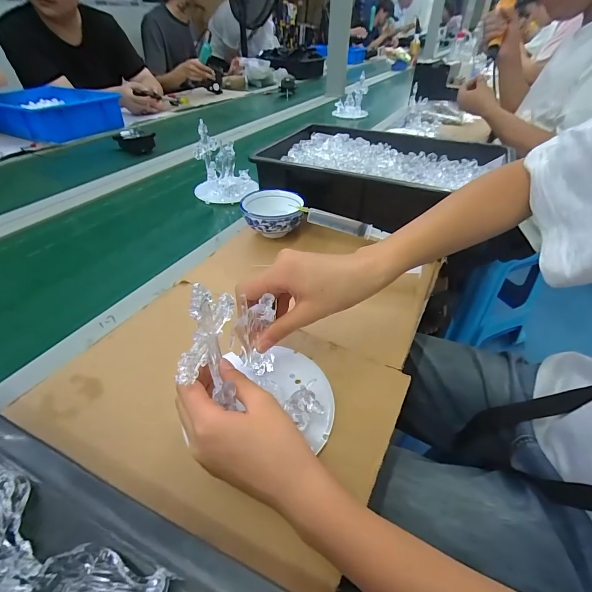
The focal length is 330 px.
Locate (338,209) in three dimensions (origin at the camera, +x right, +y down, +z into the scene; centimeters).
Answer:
(6.9, -14.0, 52.7)

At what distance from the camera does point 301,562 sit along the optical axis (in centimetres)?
21.3

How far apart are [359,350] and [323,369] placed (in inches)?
1.87

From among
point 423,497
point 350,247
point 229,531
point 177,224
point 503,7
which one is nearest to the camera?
point 229,531

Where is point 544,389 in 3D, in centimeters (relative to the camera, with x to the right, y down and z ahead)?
(32.7, 12.3, 42.9)

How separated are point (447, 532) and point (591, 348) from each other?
1.339m

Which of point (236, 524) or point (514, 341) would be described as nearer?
point (236, 524)

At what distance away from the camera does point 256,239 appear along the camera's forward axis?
0.515 m

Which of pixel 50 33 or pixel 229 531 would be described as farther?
pixel 50 33

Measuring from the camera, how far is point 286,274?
0.265 m

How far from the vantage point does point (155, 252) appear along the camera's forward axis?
523mm

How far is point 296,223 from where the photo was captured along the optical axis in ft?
1.625

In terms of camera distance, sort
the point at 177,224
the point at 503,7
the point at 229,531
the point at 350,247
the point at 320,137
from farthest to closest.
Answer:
the point at 503,7 → the point at 320,137 → the point at 177,224 → the point at 350,247 → the point at 229,531

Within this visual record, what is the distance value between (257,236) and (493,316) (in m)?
1.001

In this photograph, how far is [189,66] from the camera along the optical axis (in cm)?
159.3

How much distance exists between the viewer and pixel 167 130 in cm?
129.1

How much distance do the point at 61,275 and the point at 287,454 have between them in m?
0.434

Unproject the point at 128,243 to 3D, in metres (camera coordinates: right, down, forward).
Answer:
(-0.274, -0.085, 0.533)

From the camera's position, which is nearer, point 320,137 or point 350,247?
point 350,247

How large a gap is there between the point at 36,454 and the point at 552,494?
0.419 m

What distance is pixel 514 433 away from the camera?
40.3 cm

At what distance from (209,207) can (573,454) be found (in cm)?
64.0

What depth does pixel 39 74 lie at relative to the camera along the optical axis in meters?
1.358
